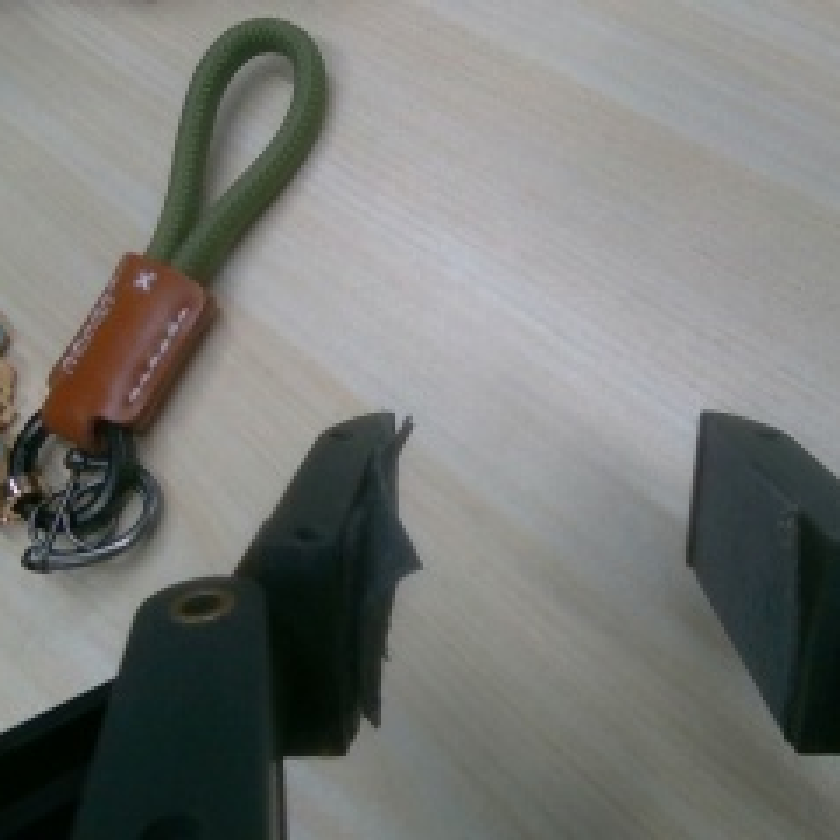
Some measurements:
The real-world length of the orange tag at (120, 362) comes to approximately 40 mm.
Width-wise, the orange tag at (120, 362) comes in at 21 mm.
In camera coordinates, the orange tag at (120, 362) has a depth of 151 mm.
